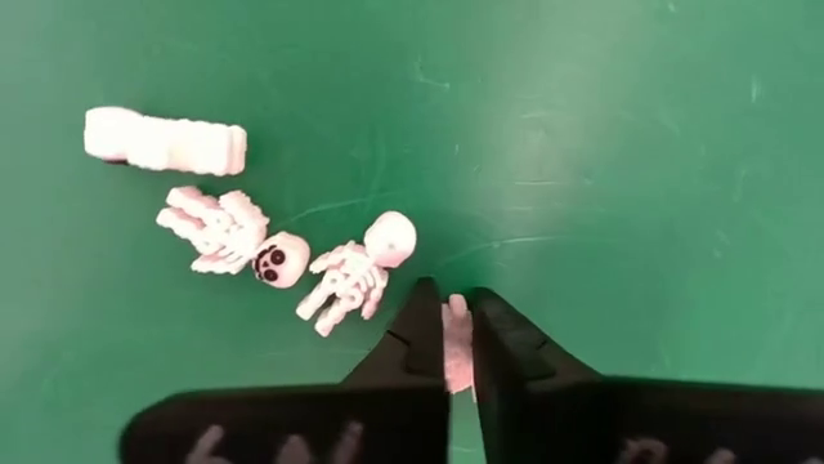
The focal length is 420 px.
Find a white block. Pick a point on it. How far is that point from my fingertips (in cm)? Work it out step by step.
Where the fingertips would meet: at (455, 304), depth ≈ 10.9 cm
White block: at (164, 142), depth ≈ 9.6 cm
Ahead = object depth - fingertip depth = 9.6 - 10.9 = -1.3 cm
Right of the fingertips ≈ -6.9 cm
Down from the fingertips ≈ -4.0 cm
Distance = √(ahead² + right² + down²) = √((-1.3)² + (-6.9)² + (-4.0)²) = 8.1 cm
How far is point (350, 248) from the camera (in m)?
0.11
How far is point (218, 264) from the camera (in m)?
0.10
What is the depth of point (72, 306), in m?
0.11
